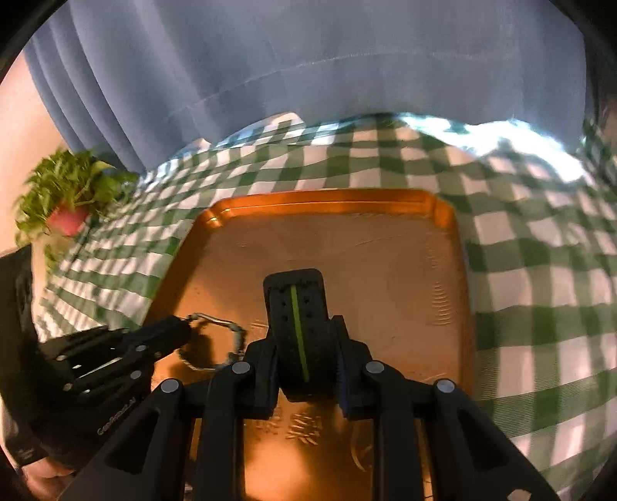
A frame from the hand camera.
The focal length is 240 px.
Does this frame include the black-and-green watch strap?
yes

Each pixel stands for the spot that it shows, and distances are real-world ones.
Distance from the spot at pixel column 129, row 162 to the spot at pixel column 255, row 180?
Straight line: 17.7 inches.

